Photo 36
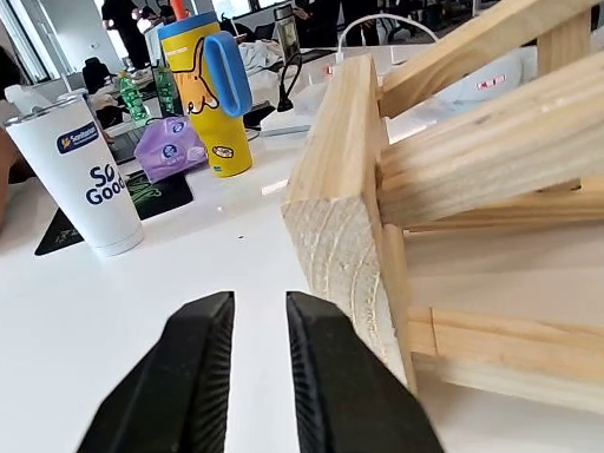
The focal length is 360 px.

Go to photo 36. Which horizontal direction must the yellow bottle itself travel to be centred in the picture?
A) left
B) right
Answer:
B
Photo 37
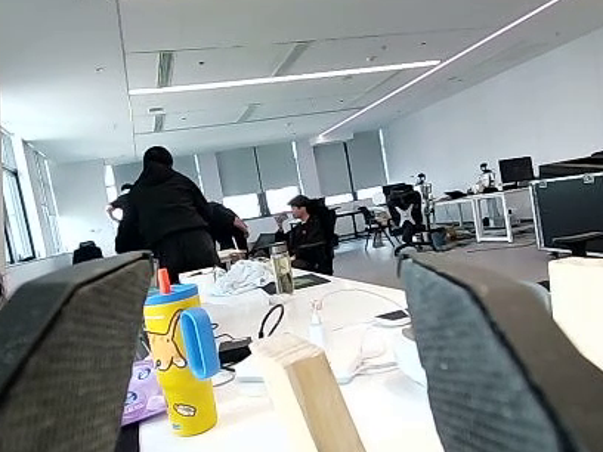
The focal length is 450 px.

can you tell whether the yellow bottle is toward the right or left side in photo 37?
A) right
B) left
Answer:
B
